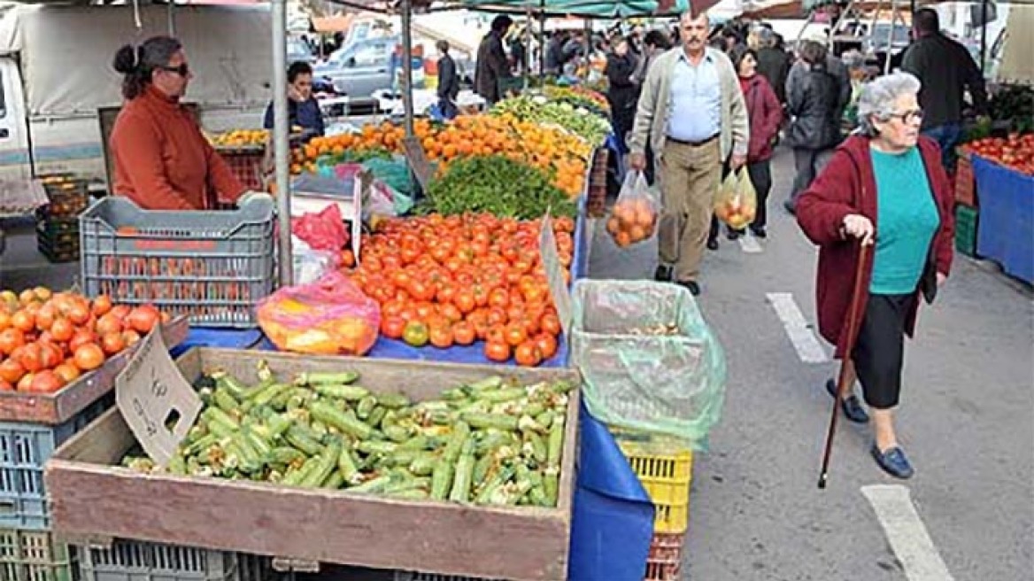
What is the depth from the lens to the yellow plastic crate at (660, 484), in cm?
352.9
